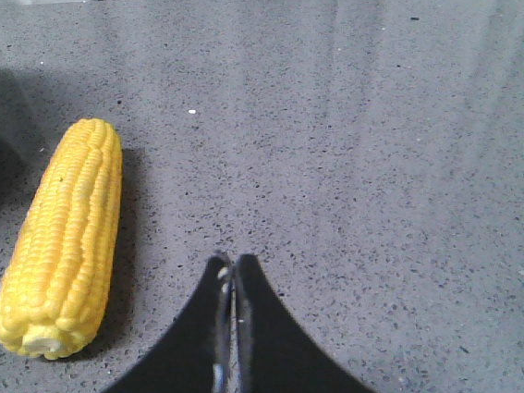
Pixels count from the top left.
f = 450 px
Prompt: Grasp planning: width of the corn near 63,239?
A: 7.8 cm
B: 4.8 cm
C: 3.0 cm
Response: B

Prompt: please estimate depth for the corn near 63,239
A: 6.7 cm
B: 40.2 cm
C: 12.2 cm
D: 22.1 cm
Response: D

